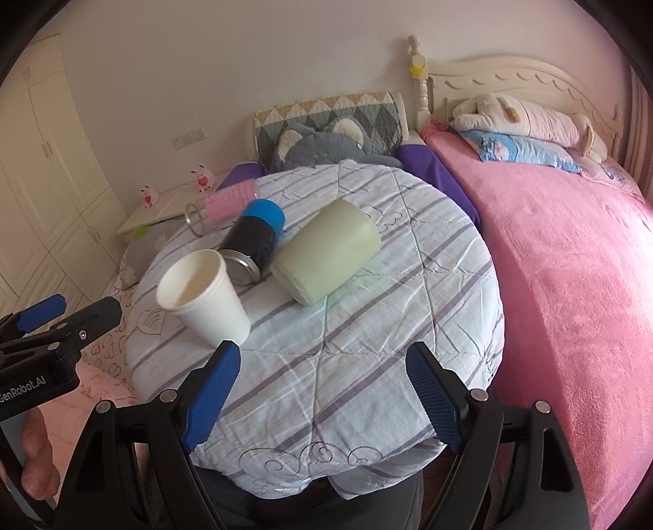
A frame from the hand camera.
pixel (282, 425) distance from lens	7 inches.
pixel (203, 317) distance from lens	8 inches.
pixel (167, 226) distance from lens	43 inches.
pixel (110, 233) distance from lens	58 inches.
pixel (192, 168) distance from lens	53 inches.
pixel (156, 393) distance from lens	9 inches.
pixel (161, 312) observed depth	12 inches.
